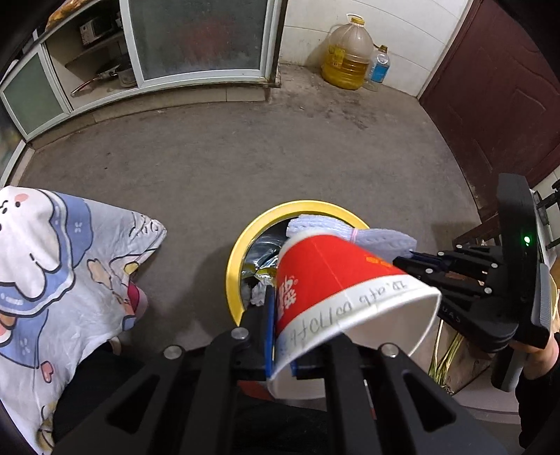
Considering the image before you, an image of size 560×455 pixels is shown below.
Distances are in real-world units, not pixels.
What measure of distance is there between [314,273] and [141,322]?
0.610 meters

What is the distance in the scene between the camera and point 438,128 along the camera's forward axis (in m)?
1.059

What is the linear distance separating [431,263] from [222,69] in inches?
39.08

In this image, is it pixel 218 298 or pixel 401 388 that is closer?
pixel 401 388

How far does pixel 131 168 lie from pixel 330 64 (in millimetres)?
1180

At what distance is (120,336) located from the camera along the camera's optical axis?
0.455m

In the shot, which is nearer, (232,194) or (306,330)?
(306,330)

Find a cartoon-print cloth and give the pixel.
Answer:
(52, 265)

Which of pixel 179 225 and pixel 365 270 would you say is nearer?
pixel 365 270

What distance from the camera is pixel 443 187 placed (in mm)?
841

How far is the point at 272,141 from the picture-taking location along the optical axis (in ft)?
2.537

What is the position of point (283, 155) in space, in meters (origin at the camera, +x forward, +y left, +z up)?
(0.752, -0.012, 0.303)

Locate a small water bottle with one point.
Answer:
[379, 64]

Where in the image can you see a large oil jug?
(346, 56)

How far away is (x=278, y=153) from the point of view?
29.66 inches

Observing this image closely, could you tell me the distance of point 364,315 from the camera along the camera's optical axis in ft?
0.212

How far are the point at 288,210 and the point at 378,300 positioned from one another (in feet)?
0.976

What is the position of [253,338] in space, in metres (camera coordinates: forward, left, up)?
(0.078, 0.011, -0.040)

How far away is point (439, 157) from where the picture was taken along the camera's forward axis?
0.933 m

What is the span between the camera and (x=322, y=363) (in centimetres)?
6.6
